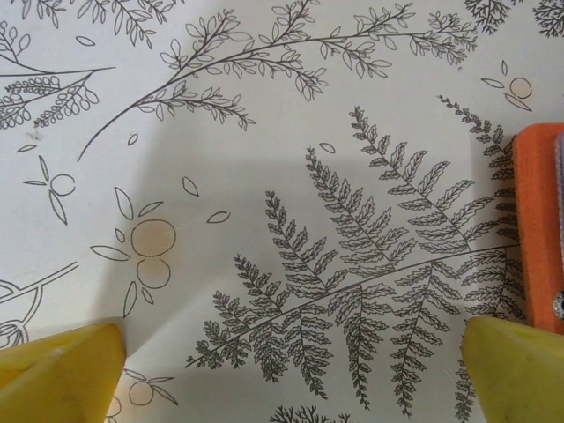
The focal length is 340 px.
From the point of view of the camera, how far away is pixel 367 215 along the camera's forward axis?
0.10m

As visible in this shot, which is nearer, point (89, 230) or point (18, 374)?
point (18, 374)

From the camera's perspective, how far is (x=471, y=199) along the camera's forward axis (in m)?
0.11

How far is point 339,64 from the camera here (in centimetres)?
10.8

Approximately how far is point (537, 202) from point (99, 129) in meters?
0.13

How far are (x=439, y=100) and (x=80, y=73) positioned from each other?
4.38 inches

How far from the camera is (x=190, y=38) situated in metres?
0.10

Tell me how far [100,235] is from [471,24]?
0.442ft

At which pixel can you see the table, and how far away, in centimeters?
(264, 132), 10.4 centimeters

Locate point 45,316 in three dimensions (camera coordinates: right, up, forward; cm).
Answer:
(-6.7, -2.9, 9.5)

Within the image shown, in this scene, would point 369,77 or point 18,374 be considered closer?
point 18,374

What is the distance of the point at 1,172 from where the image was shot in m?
0.10

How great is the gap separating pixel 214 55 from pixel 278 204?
50 mm

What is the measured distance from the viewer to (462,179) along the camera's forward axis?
0.353ft

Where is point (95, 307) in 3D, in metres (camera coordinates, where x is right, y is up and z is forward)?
(-0.054, -0.027, 0.096)

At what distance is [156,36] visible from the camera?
0.10 m

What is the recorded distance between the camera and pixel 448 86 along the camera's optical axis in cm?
11.0
